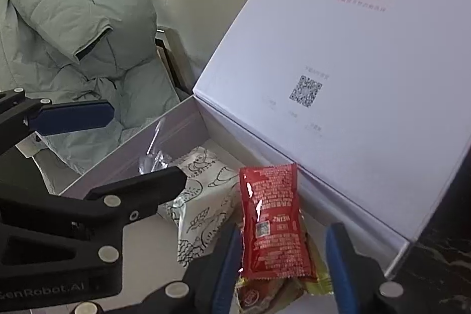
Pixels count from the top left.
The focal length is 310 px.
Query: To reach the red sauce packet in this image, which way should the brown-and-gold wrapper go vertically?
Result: Up.
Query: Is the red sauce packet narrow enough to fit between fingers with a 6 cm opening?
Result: Yes.
